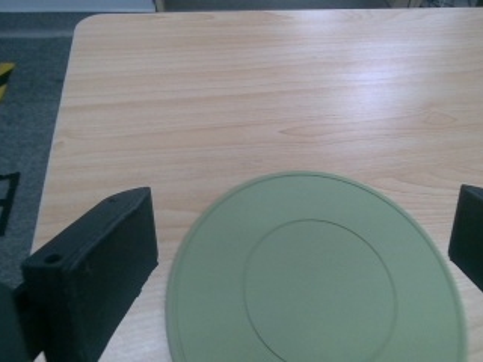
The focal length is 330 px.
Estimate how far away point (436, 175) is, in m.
0.24
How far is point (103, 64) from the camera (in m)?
0.28
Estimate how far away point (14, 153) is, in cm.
93.3
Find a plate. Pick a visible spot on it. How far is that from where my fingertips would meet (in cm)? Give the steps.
Where the fingertips would meet: pixel (298, 199), depth ≈ 11.2 cm
Plate: pixel (310, 279), depth ≈ 17.9 cm
Forward = object depth − fingertip depth = 17.9 − 11.2 = 6.7 cm
Right of the fingertips ≈ 1.3 cm
Down from the fingertips ≈ 4.8 cm
Straight-line distance = √(forward² + right² + down²) = √(6.7² + 1.3² + 4.8²) = 8.3 cm
